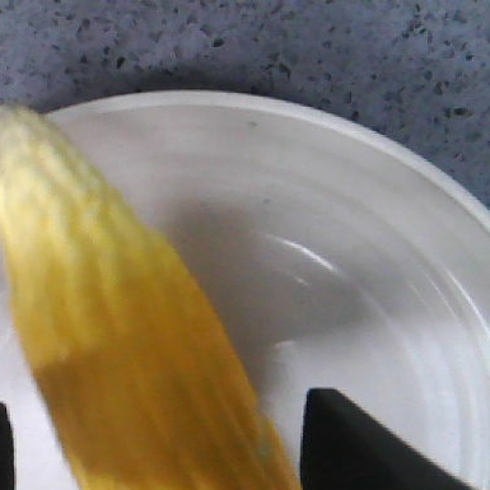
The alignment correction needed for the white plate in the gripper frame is two inches right and one inch up.
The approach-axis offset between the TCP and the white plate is two inches.
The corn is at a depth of five inches.
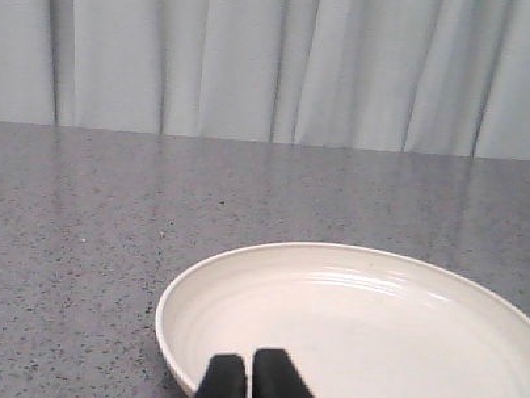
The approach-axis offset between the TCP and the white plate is seven inches.
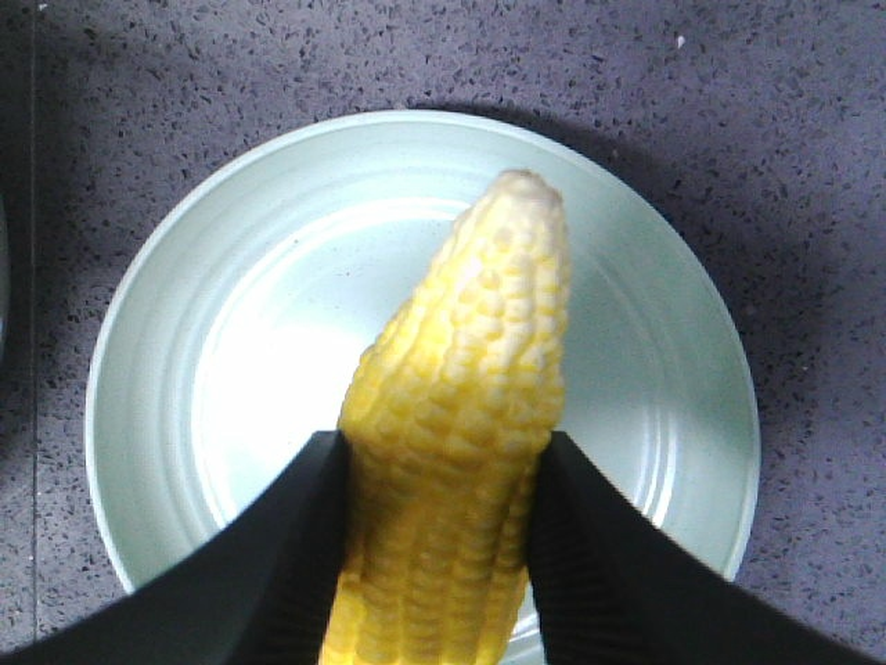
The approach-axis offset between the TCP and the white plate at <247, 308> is four inches.
